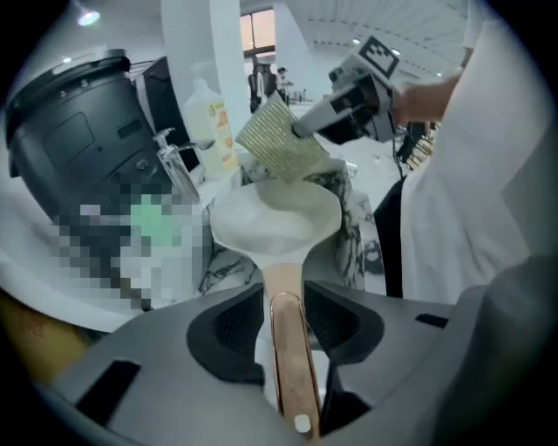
How far from the surface at x=379, y=112 is the pan @ x=275, y=218?
(A) 756mm (B) 355mm (C) 166mm

(B) 355mm

I'd like the distance from the camera to the pan @ x=275, y=218.
(A) 240mm (B) 82mm (C) 411mm (D) 140mm

(C) 411mm

I'd like the distance from the camera to the surface at x=302, y=193.
(A) 123mm (B) 403mm (C) 223mm (D) 68mm

(B) 403mm

Estimate depth: the surface at x=342, y=280.
(A) 218mm (B) 342mm (C) 138mm

(A) 218mm

Distance from the surface at x=302, y=193 to the surface at x=342, y=280?
(A) 271mm (B) 554mm (C) 1136mm (D) 2328mm

(A) 271mm

